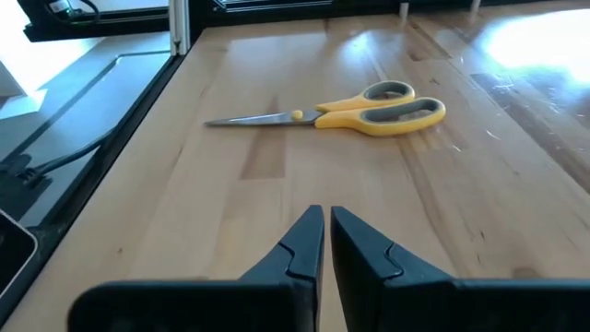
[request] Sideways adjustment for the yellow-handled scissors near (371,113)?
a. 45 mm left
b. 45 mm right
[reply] b
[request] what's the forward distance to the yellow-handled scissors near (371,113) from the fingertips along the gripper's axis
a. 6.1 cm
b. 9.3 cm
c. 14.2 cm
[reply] c
